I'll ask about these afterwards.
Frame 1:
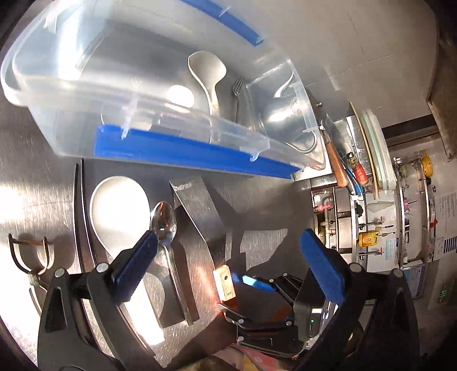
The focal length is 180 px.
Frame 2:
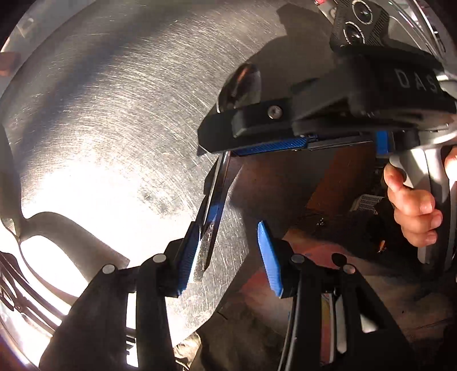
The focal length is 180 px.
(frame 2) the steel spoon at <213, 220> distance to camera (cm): 11.9
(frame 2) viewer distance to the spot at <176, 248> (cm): 8.6
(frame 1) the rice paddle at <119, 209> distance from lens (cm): 16.3
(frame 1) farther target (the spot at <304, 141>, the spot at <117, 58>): spot at <304, 141>
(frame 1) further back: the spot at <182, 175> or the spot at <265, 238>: spot at <265, 238>
